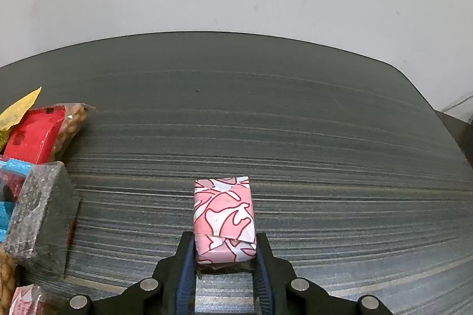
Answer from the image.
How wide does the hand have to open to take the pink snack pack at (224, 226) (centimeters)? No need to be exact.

3 cm

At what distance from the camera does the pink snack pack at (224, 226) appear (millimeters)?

112 mm

